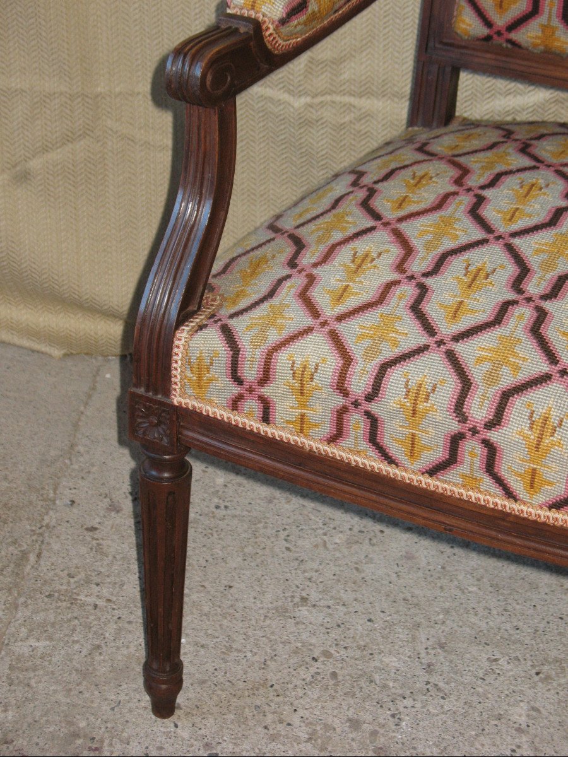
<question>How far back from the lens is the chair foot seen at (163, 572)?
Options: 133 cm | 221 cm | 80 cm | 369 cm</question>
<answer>133 cm</answer>
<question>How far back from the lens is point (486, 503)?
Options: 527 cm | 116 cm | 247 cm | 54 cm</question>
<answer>116 cm</answer>
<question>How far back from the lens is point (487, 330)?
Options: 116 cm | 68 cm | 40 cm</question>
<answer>116 cm</answer>
